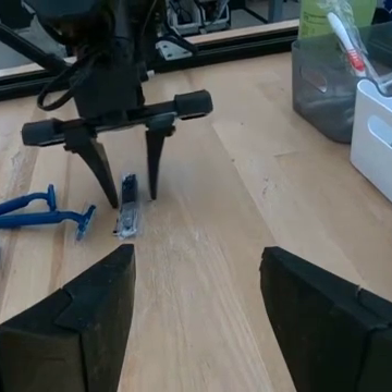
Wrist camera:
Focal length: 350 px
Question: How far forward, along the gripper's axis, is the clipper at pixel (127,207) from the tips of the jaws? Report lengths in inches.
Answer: About 9.3 in.

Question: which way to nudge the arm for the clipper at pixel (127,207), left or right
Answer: Left.

